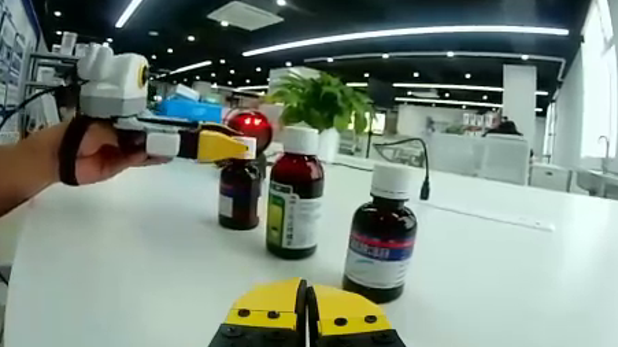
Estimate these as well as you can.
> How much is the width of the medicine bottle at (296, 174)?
Approximately 4.6 centimeters.
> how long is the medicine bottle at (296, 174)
Approximately 11.8 centimeters.
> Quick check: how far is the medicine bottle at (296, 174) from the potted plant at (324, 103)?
Approximately 73.1 centimeters.
